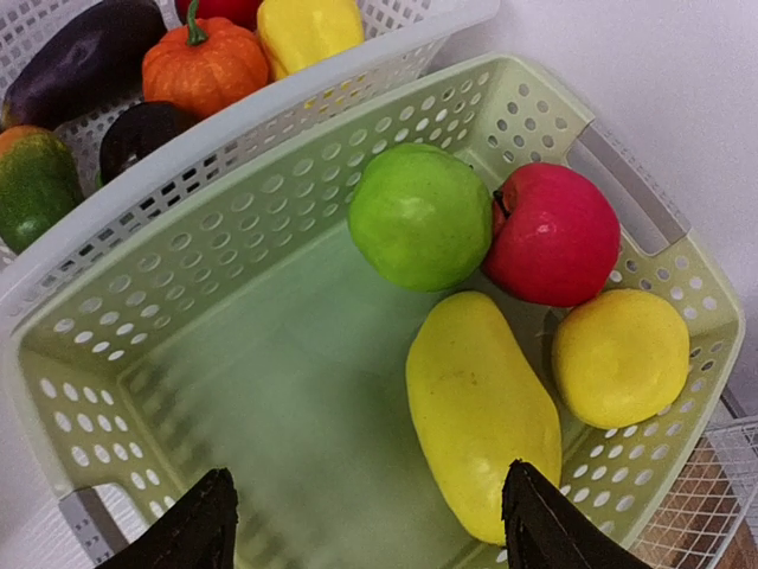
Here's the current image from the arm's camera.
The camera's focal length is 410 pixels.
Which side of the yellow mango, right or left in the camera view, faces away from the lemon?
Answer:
left
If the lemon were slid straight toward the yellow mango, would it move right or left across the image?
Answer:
left
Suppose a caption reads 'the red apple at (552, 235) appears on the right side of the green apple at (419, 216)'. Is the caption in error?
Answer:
no
